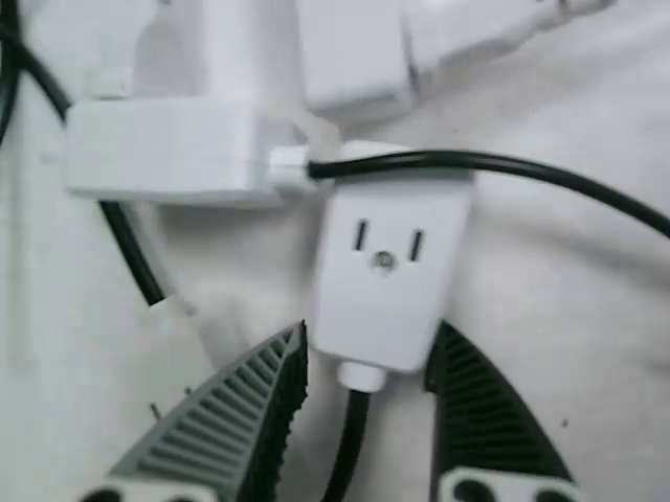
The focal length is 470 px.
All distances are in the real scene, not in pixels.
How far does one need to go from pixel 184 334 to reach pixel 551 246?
3.06 inches

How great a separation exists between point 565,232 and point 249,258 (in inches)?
2.41

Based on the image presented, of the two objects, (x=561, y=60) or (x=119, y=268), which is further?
(x=119, y=268)

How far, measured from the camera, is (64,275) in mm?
110

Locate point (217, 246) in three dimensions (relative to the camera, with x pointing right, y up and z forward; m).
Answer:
(-0.023, 0.000, 0.101)

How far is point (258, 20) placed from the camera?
8.8cm

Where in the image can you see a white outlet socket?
(387, 263)

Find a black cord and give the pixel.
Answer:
(503, 168)

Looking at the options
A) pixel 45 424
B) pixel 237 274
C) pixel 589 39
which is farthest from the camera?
pixel 45 424

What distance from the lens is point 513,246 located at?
0.291ft

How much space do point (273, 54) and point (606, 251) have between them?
2.80 inches

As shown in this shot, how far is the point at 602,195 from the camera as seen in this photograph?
7.6 centimetres

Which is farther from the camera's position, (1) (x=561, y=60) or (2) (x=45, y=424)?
(2) (x=45, y=424)

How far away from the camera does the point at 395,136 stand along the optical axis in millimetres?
89

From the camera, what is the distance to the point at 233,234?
100mm

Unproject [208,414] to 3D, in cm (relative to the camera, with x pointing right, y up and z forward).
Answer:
(-2.2, -3.3, 9.3)

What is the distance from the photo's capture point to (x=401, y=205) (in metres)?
0.09

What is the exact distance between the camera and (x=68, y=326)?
0.12 m

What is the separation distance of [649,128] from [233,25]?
76 millimetres
